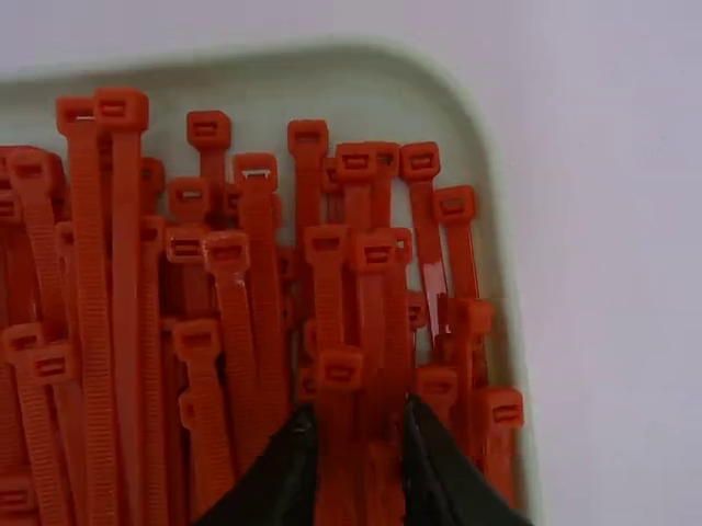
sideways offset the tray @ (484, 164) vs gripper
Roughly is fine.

1 inch to the right

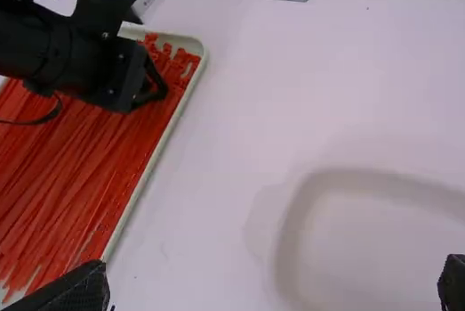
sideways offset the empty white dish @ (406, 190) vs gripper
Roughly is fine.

5 inches to the right

